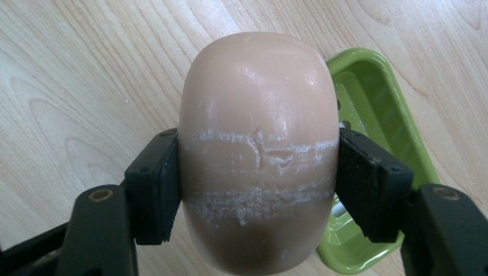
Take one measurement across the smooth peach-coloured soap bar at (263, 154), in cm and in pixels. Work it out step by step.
True size ≈ 5.1 cm
Endpoints: (180, 154), (336, 154)
Size in the image = 336 − 180 = 156 px
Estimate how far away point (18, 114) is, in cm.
15.0
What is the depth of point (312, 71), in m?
0.077
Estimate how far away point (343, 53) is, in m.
0.142
